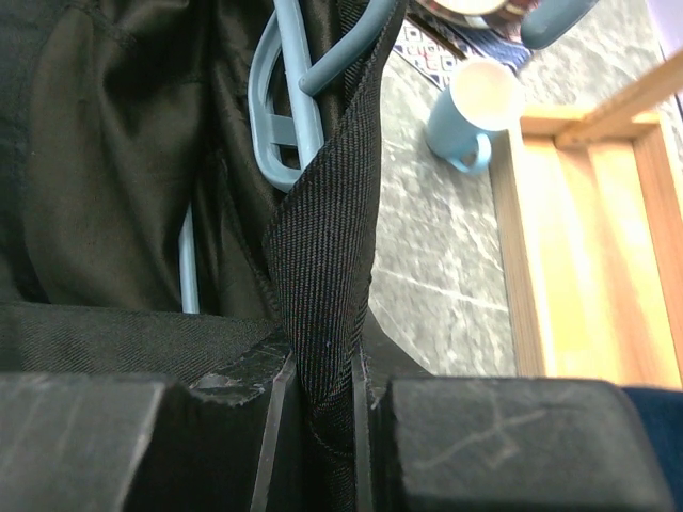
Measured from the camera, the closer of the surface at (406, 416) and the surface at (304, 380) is the surface at (406, 416).
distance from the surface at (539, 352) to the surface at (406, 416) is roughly 472mm
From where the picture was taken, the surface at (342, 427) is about 95mm away.
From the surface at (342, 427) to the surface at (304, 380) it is 14mm.
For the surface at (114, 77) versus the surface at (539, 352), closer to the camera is the surface at (114, 77).
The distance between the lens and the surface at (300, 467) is 94mm.
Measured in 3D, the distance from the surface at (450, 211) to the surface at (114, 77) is 398mm.
